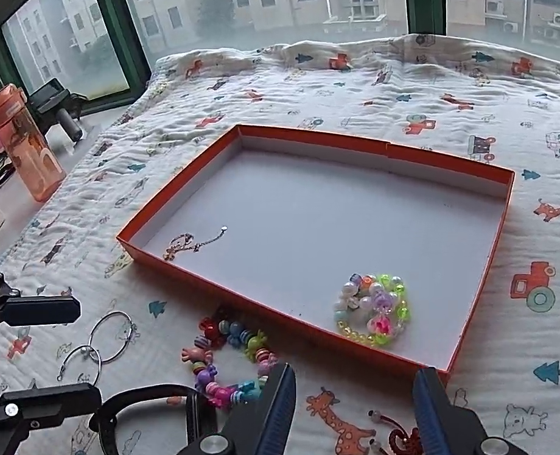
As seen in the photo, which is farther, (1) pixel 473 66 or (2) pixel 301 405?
(1) pixel 473 66

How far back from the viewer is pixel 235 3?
600 mm

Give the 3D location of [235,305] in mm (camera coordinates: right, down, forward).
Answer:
(-32, 54, 261)

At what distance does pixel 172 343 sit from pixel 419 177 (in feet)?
0.826

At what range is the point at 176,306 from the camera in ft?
0.947

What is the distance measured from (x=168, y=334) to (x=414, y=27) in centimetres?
51.1

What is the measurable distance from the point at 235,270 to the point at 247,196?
0.305ft

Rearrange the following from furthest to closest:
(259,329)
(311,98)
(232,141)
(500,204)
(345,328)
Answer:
1. (311,98)
2. (232,141)
3. (500,204)
4. (259,329)
5. (345,328)

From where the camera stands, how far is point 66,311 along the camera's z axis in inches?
8.48

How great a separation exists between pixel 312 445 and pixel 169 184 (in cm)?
28.3

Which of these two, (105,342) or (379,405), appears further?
(105,342)

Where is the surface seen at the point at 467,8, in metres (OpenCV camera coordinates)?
(0.258, -0.341, 0.442)

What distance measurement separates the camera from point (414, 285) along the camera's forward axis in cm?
24.2

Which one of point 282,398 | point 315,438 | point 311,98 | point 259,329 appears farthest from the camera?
point 311,98

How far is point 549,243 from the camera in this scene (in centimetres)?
23.4

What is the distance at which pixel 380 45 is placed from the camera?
512 millimetres

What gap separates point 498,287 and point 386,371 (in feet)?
0.331

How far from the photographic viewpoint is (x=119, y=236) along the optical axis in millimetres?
333

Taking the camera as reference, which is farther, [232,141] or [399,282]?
[232,141]

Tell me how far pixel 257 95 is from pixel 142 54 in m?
0.400

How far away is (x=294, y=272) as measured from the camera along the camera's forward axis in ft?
0.918

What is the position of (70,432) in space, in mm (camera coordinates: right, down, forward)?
(-172, 147, 226)

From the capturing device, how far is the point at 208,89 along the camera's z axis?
0.607m
